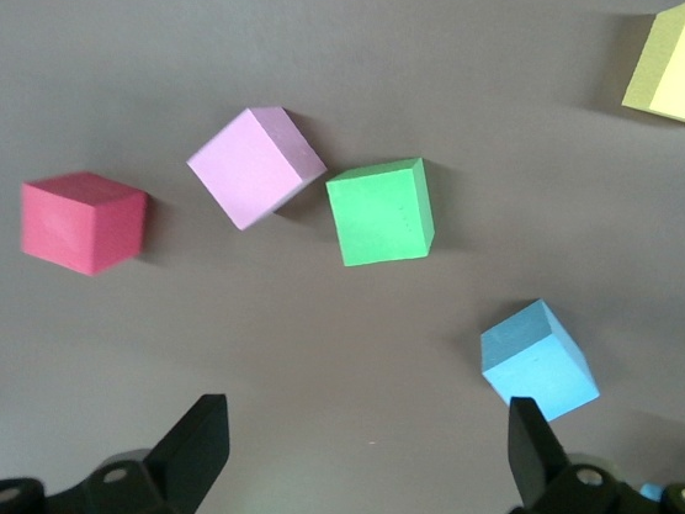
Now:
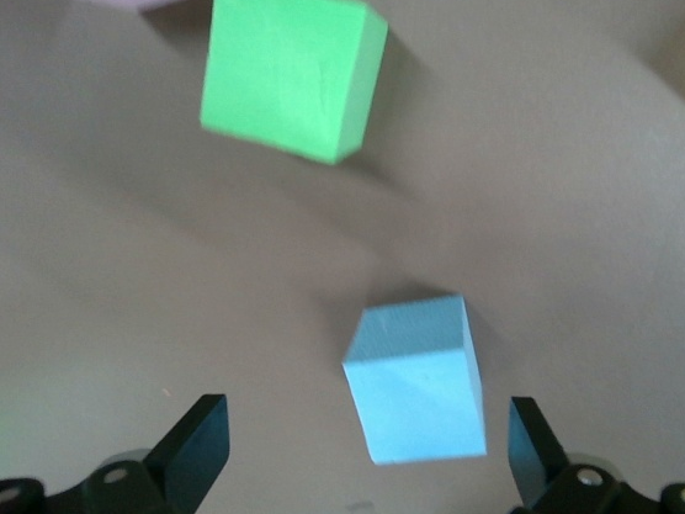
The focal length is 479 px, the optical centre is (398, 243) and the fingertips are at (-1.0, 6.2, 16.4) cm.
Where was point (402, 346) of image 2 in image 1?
[515, 347]
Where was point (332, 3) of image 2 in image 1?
[392, 172]
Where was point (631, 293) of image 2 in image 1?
[656, 251]
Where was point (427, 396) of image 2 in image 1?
[544, 372]
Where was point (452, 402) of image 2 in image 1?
[562, 370]
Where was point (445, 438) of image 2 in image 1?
[569, 396]
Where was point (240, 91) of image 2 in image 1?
[361, 240]
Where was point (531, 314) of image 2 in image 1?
[593, 292]
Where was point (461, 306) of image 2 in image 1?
[542, 306]
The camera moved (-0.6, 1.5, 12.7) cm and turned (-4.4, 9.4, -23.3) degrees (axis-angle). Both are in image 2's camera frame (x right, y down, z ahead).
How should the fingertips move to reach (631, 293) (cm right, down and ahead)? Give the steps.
Match in image 1: (656, 251)
Lens distortion: small
Corrected for the turn = (656, 251) rotated by (4.4, -9.4, 23.3) degrees = (548, 295)
Parallax in x = 548 - 631 = -83 px
Pixels from centre = 548 - 398 = 150 px
Depth = (focal length * move right - pixels from centre * move ahead) / parallax = (479 * (-0.6) - 150 * 12.7) / (-83) = (-287.4 - 1905) / (-83) = -2192.4 / (-83) = 26.4 cm
Right of the camera ~ 13.0 cm
Down from the camera ~ 2.8 cm
From the fingertips = (right, down, depth) - fingertips = (13.0, 2.8, 26.4) - (-1.0, 6.2, 16.4) = (14.0, -3.4, 10.0) cm
Between the fingers? no
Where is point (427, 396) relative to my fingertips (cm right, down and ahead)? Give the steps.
Match in image 1: (544, 372)
Lens distortion: small
Corrected for the turn = (544, 372) rotated by (4.4, -9.4, 23.3) degrees = (409, 361)
Parallax in y = 361 - 396 = -35 px
Pixels from centre = 361 - 243 = 118 px
Depth = (focal length * move down - pixels from centre * move ahead) / parallax = (479 * 1.5 - 118 * 12.7) / (-35) = (718.5 - 1498.6) / (-35) = -780.1 / (-35) = 22.3 cm
Right of the camera = (x - centre x) * depth / focal length = (427 - 398) * 22.3 / 479 = 1.4 cm
Down from the camera = (y - centre y) * depth / focal length = (396 - 243) * 22.3 / 479 = 7.1 cm
From the fingertips = (right, down, depth) - fingertips = (1.4, 7.1, 22.3) - (-1.0, 6.2, 16.4) = (2.4, 0.9, 5.9) cm
Between the fingers? no
